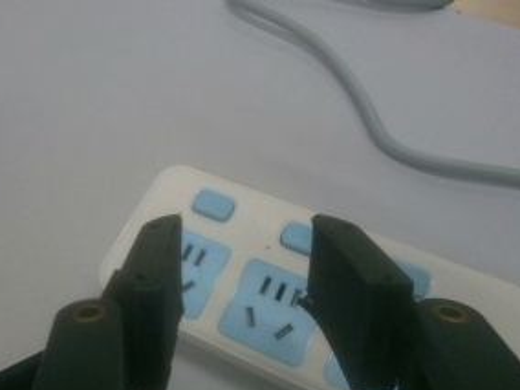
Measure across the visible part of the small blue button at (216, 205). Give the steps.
Actual size ≈ 1.7 cm
Opposite edges: (196, 198), (232, 212)
Apparent size = √((232 - 196)² + (212 - 198)²) = 39 px
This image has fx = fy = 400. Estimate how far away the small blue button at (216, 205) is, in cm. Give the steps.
Distance = focal length · actual size / apparent size = 400 · 1.7 / 39 = 17.4 cm
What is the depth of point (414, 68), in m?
0.247
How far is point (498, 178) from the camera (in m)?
0.204
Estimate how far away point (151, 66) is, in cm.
26.4
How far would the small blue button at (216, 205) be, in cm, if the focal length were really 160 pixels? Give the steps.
Distance = focal length · actual size / apparent size = 160 · 1.7 / 39 = 7.0 cm
